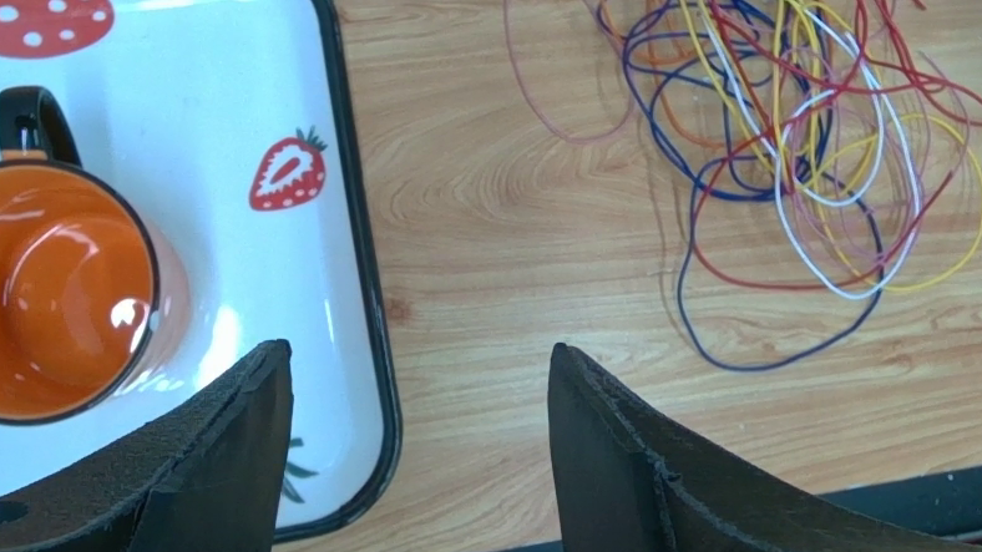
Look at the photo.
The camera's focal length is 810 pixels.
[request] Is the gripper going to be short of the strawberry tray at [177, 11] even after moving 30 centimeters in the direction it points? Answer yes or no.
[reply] No
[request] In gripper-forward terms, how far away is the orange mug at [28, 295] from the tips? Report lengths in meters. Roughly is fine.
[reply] 0.13
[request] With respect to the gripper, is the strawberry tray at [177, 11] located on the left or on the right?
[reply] left
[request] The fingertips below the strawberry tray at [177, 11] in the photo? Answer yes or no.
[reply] Yes
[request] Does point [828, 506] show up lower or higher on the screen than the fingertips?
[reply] Lower
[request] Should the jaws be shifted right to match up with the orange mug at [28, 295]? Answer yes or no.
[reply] No
